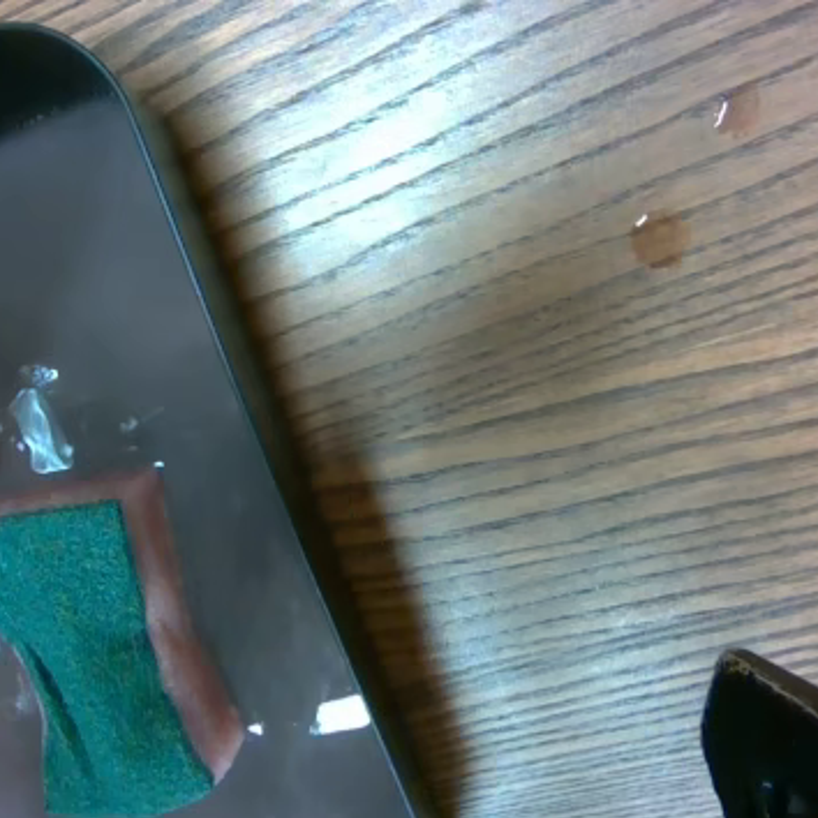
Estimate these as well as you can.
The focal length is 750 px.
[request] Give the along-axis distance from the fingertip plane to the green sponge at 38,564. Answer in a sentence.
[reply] The forward offset of the green sponge at 38,564 from the gripper's fingertips along the gripper's axis is 8.6 centimetres.
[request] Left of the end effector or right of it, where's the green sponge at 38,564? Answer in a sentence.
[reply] With the gripper as reference, the green sponge at 38,564 sits to the left.
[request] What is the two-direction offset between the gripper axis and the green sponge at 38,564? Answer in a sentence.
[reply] The sideways and vertical offset from the gripper's axis to the green sponge at 38,564 is 7.9 centimetres to the left and 4.4 centimetres down.
